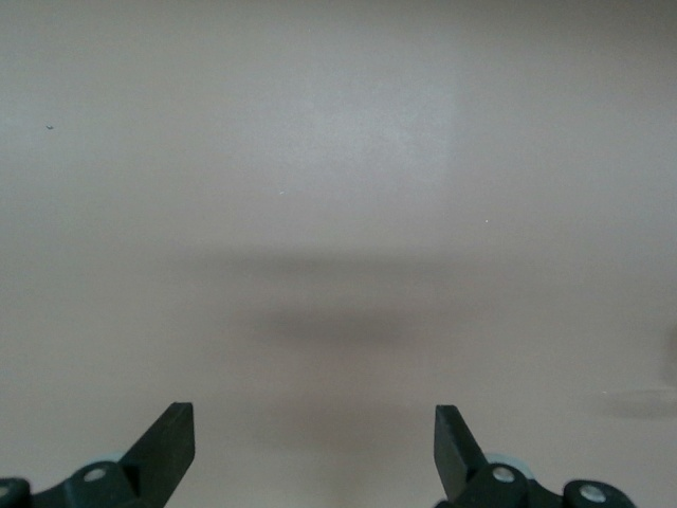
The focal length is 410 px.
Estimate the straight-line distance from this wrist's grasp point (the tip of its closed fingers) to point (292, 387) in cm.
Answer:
44.5

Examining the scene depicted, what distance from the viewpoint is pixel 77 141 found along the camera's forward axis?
1.734 ft

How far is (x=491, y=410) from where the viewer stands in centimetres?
59.0

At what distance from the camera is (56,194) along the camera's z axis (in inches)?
21.31

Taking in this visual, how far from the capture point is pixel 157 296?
22.28 inches

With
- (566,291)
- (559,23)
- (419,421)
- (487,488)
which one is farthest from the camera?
(419,421)

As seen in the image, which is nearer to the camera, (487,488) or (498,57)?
(487,488)

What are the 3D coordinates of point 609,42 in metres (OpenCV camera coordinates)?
(0.329, -0.265, 0.499)

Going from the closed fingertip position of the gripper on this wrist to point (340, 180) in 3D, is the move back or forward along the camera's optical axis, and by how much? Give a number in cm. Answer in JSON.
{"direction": "forward", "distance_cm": 37.0}

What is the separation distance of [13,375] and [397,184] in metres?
0.610

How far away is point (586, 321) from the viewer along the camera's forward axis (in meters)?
0.565

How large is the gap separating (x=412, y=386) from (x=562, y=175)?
35.0cm

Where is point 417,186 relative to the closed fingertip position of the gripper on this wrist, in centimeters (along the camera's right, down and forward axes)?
(10.9, -15.6, 37.0)

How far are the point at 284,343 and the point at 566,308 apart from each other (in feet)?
1.293

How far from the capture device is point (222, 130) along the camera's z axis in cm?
52.4

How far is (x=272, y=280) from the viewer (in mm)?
560

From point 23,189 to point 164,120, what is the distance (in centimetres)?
21.5

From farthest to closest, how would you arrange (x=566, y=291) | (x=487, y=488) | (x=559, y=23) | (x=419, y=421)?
(x=419, y=421) > (x=566, y=291) > (x=559, y=23) > (x=487, y=488)

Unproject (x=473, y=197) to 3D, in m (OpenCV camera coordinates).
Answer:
(0.172, -0.080, 0.536)

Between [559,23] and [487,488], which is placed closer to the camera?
[487,488]

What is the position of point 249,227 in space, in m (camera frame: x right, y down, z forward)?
(-0.123, -0.042, 0.547)

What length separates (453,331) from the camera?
0.570 m

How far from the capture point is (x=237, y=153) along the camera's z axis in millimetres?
529

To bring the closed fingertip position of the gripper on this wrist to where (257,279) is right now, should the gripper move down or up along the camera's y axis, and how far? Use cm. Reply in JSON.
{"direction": "up", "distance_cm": 3.3}

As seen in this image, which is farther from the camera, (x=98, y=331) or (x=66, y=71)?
(x=98, y=331)

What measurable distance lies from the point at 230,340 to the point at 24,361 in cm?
30.1

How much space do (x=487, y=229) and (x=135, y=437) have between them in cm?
58.8
